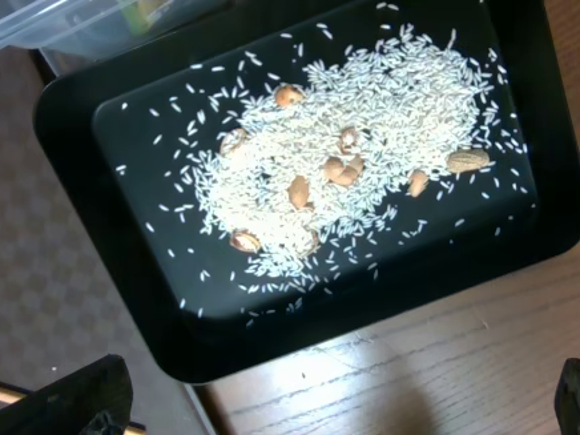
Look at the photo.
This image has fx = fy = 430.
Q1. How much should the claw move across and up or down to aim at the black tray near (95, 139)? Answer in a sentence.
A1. Move the gripper 0.149 m left and 0.017 m up.

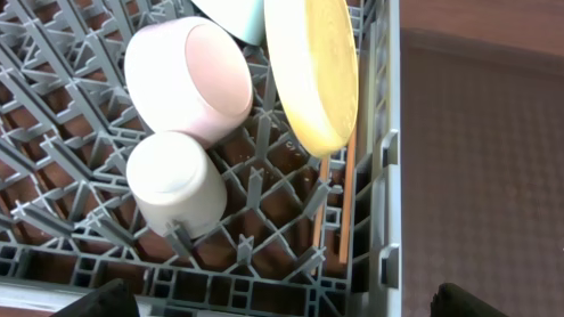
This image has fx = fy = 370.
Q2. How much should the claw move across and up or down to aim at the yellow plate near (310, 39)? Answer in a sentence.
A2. Move the gripper 0.019 m right and 0.039 m up.

